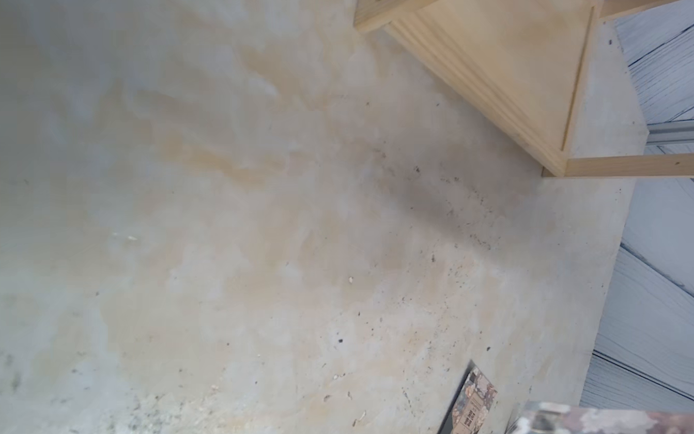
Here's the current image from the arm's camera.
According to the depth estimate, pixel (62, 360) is 13.2 centimetres from the camera.
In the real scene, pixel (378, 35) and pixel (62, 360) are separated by 22.7 centimetres, point to point.
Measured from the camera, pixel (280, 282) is 19.5 centimetres away.
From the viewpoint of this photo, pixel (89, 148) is 13.6 centimetres away.
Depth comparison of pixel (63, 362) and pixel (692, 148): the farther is pixel (692, 148).
